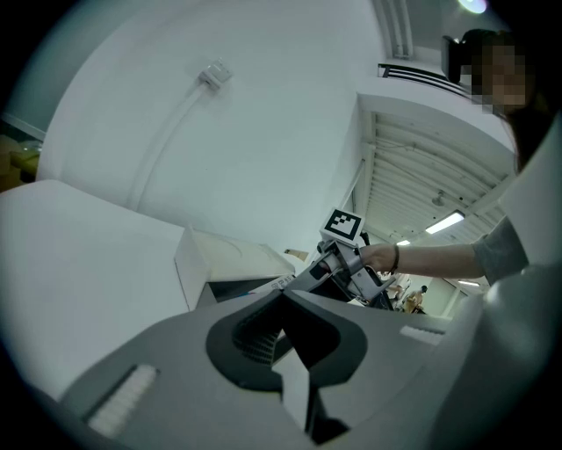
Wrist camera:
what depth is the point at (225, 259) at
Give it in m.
approximately 0.219 m
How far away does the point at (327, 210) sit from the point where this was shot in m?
approximately 1.609 m
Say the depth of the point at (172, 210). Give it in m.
approximately 0.398 m
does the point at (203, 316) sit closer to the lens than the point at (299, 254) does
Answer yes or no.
yes
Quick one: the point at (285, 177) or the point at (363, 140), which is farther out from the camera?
the point at (363, 140)
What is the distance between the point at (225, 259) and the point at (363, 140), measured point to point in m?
approximately 2.161 m
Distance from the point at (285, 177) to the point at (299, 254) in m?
approximately 0.973 m
